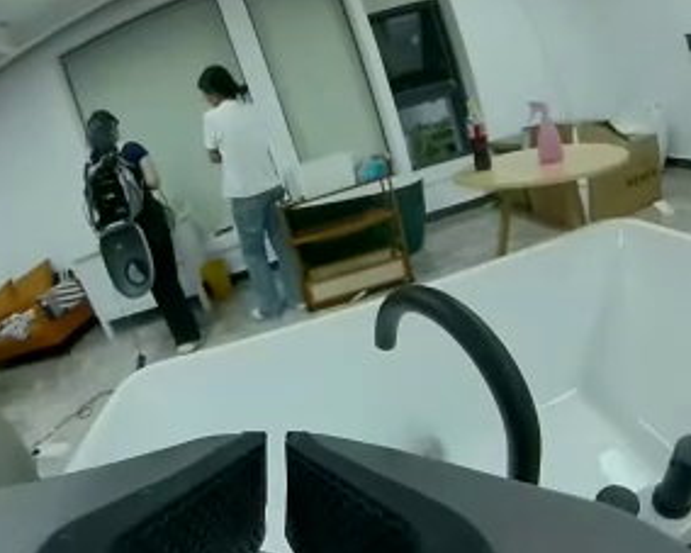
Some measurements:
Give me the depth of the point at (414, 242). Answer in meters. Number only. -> 2.6
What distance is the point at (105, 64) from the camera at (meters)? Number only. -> 2.4
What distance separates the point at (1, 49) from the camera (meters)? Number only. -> 1.8
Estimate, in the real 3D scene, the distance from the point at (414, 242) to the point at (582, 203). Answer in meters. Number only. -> 1.1
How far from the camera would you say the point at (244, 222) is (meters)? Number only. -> 2.1
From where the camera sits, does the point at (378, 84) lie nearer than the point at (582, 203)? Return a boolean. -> false
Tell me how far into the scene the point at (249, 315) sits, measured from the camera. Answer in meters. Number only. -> 2.5
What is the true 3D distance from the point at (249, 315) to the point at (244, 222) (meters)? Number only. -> 0.7
